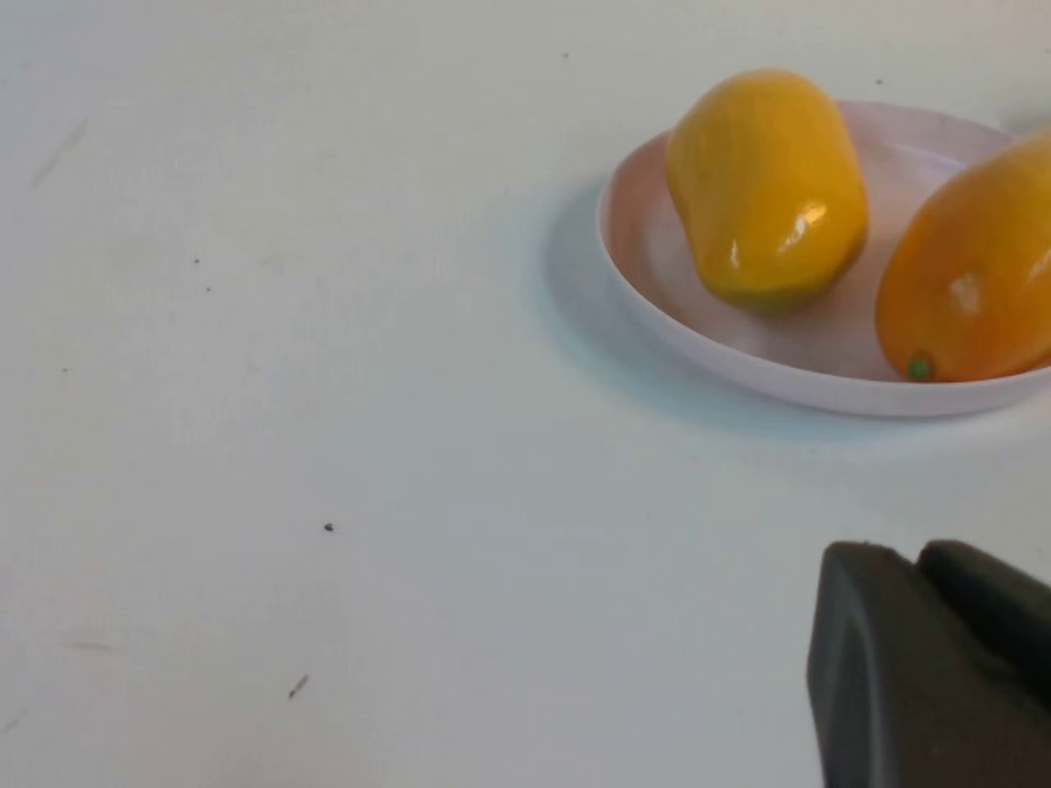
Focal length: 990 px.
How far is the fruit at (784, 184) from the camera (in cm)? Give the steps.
Actual span ≈ 5.6 cm
Edges: (682, 220), (855, 160)
Span in pixels = √((855 − 682)² + (220 − 160)²) = 183 px
Depth = focal length × actual span / span in pixels = 990 × 5.6 / 183 = 30.3 cm
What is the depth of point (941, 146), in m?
0.396
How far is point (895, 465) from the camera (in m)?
0.290
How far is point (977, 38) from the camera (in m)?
0.493
